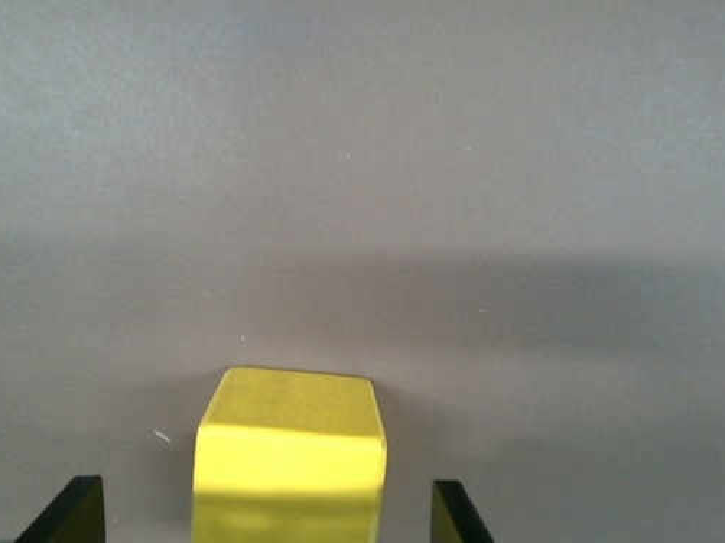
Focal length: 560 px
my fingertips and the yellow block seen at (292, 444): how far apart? 3.0 cm.
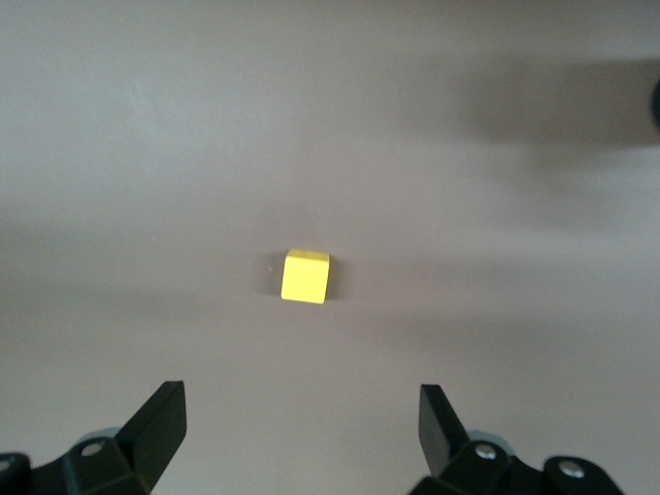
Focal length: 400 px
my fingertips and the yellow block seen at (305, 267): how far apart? 28.6 cm.
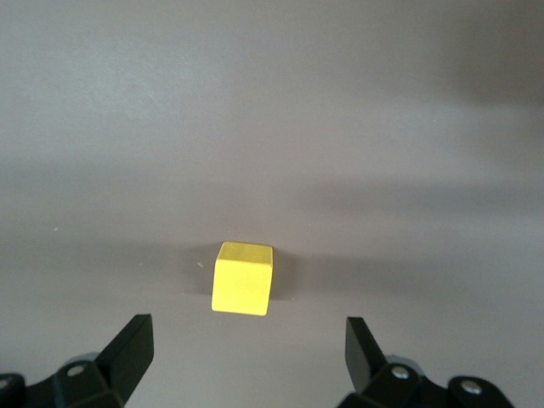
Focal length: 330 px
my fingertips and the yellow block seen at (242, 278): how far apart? 12.2 cm.
